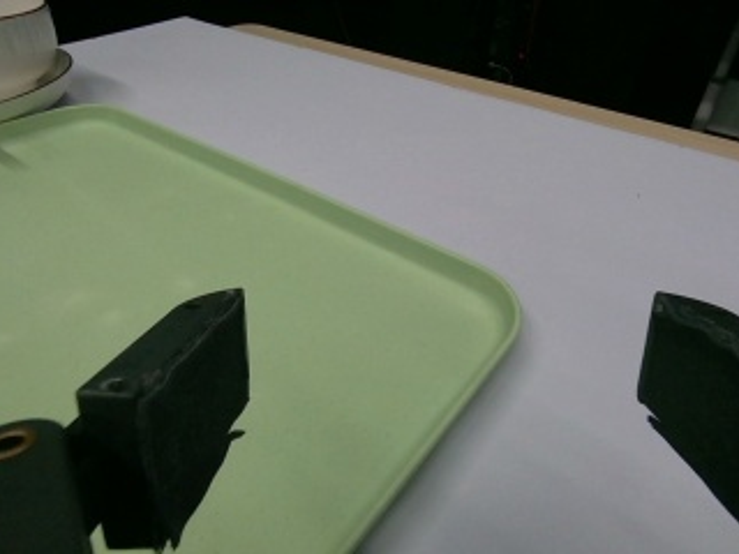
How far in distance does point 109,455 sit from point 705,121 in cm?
177.3

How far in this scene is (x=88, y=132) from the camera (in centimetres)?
37.3

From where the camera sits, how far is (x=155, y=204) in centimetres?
30.1

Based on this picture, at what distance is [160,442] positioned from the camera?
2.66 inches

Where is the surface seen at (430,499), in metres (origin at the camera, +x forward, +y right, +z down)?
(0.167, 0.021, 0.074)

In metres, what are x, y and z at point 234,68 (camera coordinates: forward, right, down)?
(0.497, -0.131, -0.205)

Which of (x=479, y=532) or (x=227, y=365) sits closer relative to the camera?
(x=227, y=365)

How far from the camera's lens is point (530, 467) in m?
0.174

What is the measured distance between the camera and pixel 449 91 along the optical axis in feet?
1.460

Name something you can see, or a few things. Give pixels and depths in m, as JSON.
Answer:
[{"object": "single green tray", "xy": [79, 266], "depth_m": 0.257}]

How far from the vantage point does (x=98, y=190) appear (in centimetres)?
31.3

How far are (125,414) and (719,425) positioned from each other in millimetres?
84

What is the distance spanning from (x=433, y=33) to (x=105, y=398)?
5.389 feet

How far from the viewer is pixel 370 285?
0.245m

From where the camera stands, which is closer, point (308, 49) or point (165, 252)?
point (165, 252)

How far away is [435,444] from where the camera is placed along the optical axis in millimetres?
173

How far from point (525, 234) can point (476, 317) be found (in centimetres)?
8.0

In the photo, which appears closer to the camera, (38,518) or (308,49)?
(38,518)
